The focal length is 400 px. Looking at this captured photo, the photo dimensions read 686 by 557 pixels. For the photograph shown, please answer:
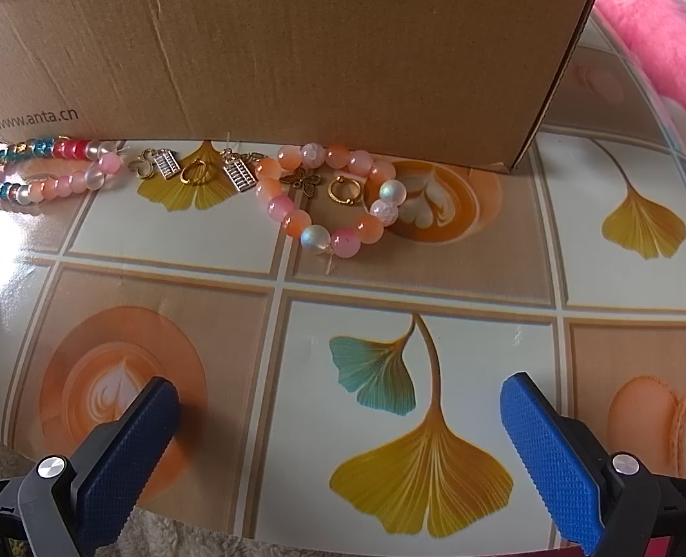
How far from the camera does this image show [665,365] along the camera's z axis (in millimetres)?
111

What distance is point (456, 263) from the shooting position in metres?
0.131

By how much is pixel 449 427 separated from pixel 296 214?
0.272ft

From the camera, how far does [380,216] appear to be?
13.0 centimetres

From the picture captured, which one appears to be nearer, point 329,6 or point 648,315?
point 329,6

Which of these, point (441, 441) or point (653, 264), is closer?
point (441, 441)

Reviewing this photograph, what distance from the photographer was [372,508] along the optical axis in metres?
0.097

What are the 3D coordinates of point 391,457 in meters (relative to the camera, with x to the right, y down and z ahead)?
(0.014, 0.050, 0.103)

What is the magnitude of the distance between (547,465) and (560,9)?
12.3 centimetres

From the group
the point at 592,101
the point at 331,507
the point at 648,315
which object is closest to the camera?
the point at 331,507

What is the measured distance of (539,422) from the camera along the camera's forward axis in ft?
0.280

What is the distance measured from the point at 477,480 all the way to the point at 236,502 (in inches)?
2.73

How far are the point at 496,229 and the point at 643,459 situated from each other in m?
0.102

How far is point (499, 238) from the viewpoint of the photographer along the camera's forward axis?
135 millimetres

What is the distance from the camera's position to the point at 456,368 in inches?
4.52

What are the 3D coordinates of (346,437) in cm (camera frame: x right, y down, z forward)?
(0.1, 4.5, 10.6)

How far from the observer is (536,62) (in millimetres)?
101

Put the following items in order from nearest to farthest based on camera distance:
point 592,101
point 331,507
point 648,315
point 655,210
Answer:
point 331,507 < point 648,315 < point 655,210 < point 592,101

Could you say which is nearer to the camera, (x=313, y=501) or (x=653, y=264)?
(x=313, y=501)

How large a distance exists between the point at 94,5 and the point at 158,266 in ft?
0.336

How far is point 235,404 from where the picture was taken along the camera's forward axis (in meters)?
0.111

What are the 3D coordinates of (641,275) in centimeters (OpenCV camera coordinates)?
(12.1, -0.1, 12.8)

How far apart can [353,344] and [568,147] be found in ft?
0.448
